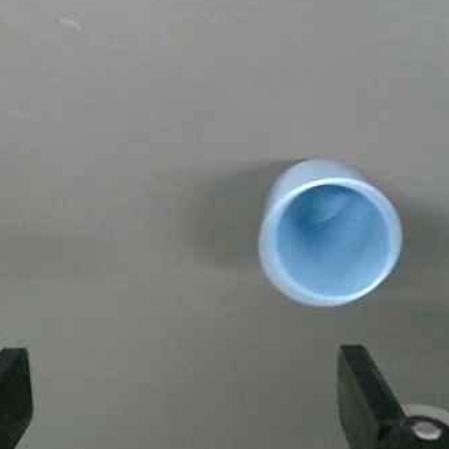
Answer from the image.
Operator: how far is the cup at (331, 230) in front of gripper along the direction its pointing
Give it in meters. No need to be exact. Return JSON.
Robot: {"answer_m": 0.23}
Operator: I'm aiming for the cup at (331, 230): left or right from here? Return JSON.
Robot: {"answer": "right"}
